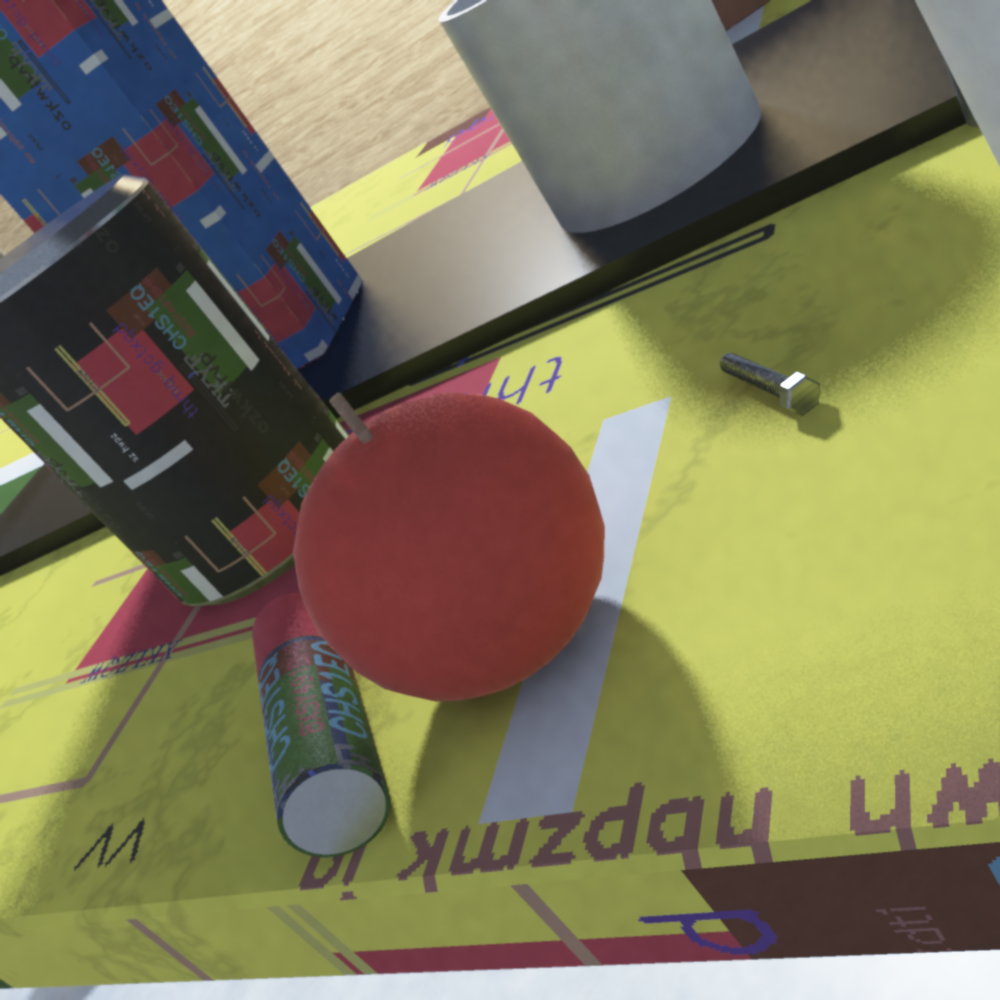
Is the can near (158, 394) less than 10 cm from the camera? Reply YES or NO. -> NO.
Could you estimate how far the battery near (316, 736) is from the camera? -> 20.0 cm.
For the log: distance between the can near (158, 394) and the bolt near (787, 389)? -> 16.1 cm.
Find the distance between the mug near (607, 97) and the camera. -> 32.8 cm.
